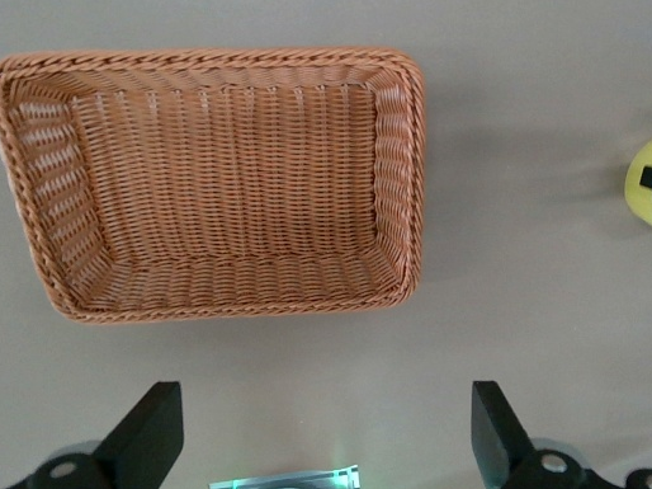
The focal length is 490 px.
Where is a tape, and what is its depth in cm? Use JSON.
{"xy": [643, 201], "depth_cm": 49.8}
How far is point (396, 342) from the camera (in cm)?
56.8
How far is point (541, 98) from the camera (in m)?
0.475
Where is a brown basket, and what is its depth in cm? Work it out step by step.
Position in the image: (412, 188)
Endpoints: (12, 189), (423, 181)
Apparent span = √((423 − 12)² + (189 − 181)²) = 411 px
Actual span ≈ 34.2 cm
Distance from the camera = focal length × actual span ÷ apparent span = 490 × 34.2 ÷ 411 = 40.8 cm
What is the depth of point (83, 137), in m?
0.444
